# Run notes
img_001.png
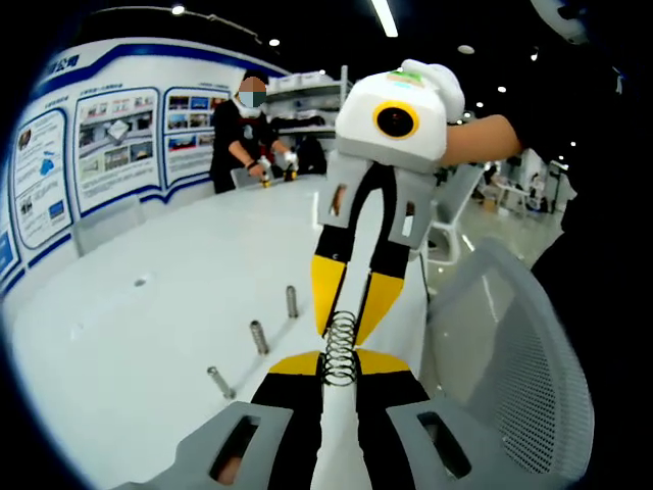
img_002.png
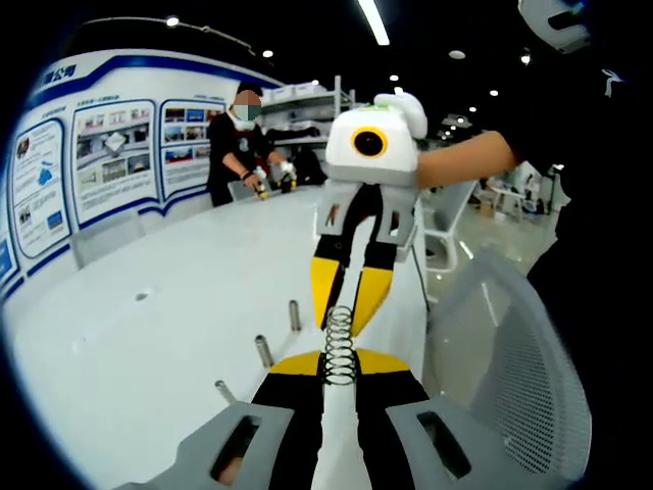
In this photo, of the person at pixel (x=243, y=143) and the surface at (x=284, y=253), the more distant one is the person at pixel (x=243, y=143).
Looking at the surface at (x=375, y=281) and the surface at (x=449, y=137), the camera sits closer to the surface at (x=375, y=281).
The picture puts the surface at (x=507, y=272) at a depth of 8.9in.
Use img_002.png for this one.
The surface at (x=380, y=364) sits 3.4in from the camera.
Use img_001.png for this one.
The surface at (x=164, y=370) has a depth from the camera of 8.0in.
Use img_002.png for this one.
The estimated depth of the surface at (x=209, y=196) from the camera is 89.2in.
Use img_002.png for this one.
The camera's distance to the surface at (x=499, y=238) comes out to 108.9in.
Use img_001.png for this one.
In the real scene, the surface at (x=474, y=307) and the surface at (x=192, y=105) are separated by 108.1in, point to point.
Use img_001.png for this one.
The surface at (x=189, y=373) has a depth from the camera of 8.4in.
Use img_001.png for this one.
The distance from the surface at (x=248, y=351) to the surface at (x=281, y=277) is 7.7in.
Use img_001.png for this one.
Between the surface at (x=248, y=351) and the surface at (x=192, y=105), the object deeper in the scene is the surface at (x=192, y=105).
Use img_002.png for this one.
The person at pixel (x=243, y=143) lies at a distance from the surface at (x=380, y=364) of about 61.4in.
